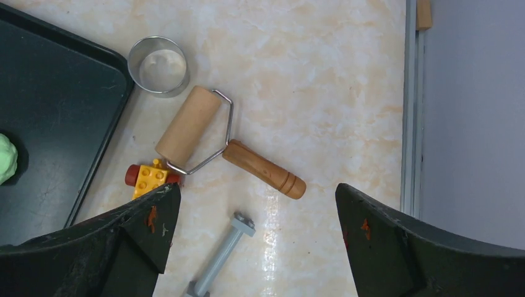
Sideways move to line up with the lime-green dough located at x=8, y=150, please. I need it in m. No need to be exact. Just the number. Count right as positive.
-0.29

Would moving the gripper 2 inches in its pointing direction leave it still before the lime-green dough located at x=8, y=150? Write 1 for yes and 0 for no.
1

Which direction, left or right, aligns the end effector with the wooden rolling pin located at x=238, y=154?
left

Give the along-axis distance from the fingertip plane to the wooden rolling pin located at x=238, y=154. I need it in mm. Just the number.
132

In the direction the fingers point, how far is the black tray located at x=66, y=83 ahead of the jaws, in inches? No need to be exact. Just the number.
8

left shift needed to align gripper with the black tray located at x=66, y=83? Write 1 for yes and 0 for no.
1

